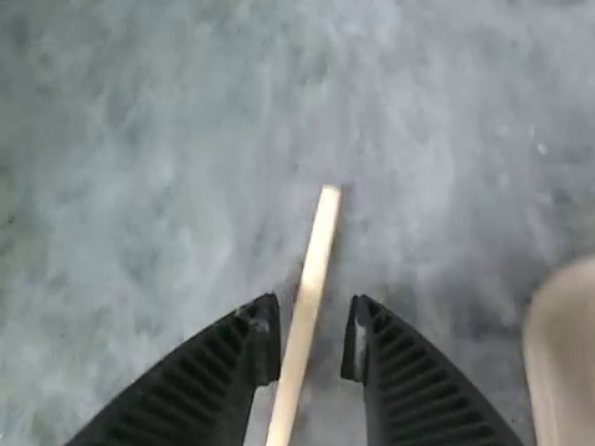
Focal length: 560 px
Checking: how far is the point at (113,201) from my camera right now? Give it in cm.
14.8 cm

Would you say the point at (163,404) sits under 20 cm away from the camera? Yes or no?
yes

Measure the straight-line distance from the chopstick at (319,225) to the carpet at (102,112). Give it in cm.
6.2 cm

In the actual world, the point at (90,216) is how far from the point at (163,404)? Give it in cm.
7.0 cm

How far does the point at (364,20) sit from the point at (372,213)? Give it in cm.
5.0 cm

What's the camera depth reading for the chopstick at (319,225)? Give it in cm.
15.2 cm

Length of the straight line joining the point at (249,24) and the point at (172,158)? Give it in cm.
3.9 cm

